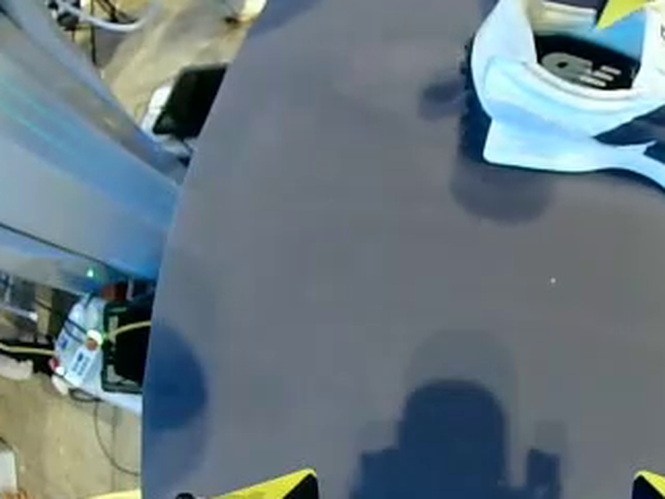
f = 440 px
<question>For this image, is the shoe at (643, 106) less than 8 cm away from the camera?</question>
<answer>Nope</answer>
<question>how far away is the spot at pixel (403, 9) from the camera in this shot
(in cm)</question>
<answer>36 cm</answer>
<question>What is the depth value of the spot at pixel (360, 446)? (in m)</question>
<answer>0.26 m</answer>
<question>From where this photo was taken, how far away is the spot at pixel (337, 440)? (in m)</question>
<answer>0.27 m</answer>
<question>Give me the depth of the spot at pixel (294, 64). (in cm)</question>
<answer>37 cm</answer>
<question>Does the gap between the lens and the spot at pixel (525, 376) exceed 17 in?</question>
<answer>Nope</answer>
